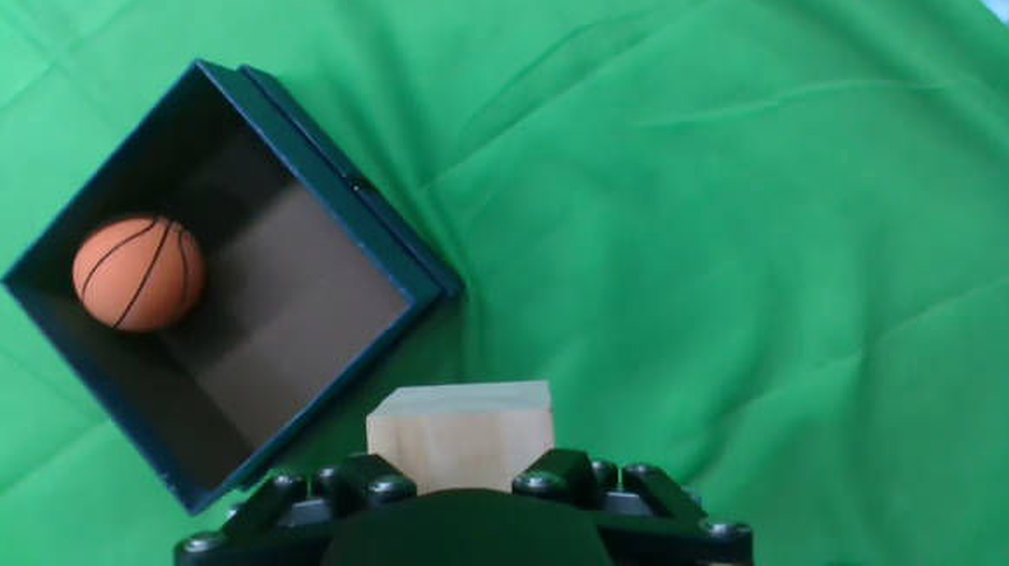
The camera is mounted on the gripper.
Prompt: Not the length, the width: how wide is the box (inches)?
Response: 6.4 inches

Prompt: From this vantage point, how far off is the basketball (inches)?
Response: 14.8 inches

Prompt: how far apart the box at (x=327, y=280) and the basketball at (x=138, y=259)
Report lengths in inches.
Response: 3.6 inches

